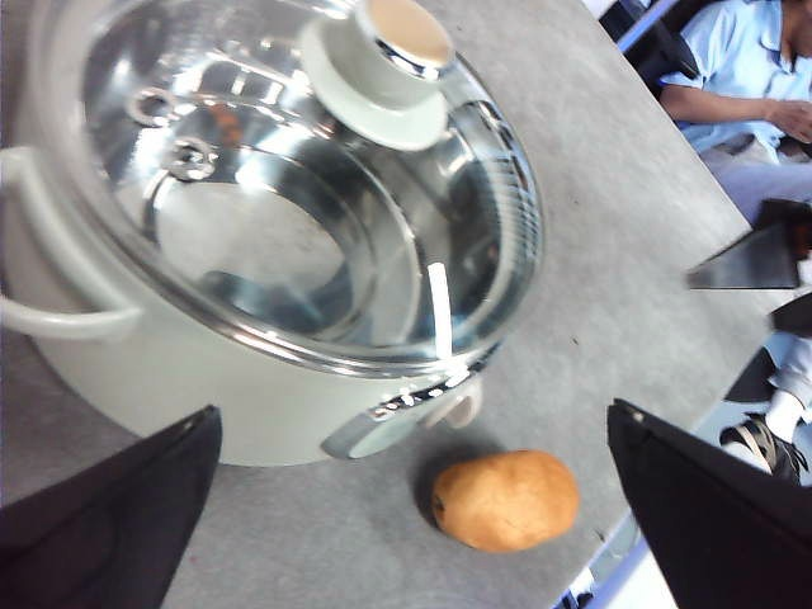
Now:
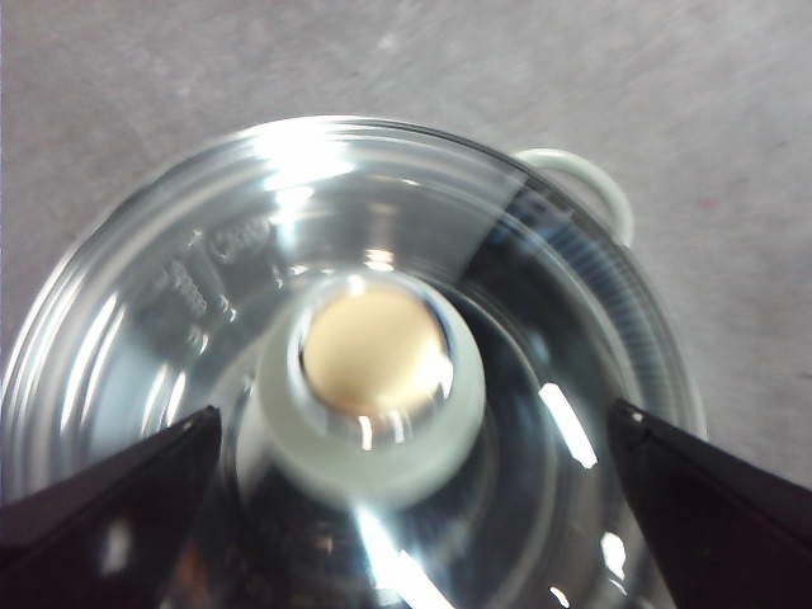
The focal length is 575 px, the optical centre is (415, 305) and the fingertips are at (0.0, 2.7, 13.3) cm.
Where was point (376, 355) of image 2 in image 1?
[412, 32]
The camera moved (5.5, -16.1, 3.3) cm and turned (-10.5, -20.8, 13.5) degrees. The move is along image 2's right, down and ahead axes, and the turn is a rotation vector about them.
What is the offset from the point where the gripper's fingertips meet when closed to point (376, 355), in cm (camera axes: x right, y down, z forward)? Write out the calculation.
In image 1: (412, 32)
Lens distortion: small
With the camera's turn undone = (412, 32) rotated by (10.5, 20.8, -13.5) degrees = (550, -146)
Disparity in y = -146 - 355 = -501 px
Pixels from centre = -146 - 305 = -451 px
Depth = (focal length * move down - pixels from centre * move ahead) / disparity = (575 * (-16.1) - (-451) * 3.3) / (-501) = (-9257.5 - (-1488.3)) / (-501) = -7769.2 / (-501) = 15.5 cm
Right of the camera = (x - centre x) * depth / focal length = (376 - 415) * 15.5 / 575 = -1.1 cm
Down from the camera = (y - centre y) * depth / focal length = (355 - 305) * 15.5 / 575 = 1.3 cm
From the fingertips = (right, down, depth) - fingertips = (-1.1, 1.3, 15.5) - (0.0, 2.7, 13.3) = (-1.1, -1.4, 2.2) cm
Would the fingertips close on that exact spot? no
